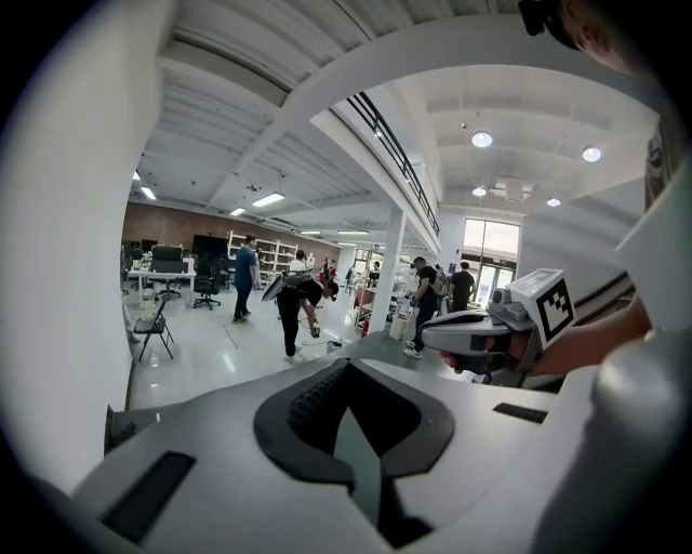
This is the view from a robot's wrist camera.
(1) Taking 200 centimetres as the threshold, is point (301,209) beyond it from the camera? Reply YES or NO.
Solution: YES.
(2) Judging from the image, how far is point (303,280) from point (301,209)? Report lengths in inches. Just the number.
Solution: 113.6
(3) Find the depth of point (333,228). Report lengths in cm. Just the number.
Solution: 501.9
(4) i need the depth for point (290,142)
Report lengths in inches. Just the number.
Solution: 66.4
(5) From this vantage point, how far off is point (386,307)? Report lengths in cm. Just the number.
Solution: 314.4
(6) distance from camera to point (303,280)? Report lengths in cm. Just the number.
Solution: 207.4
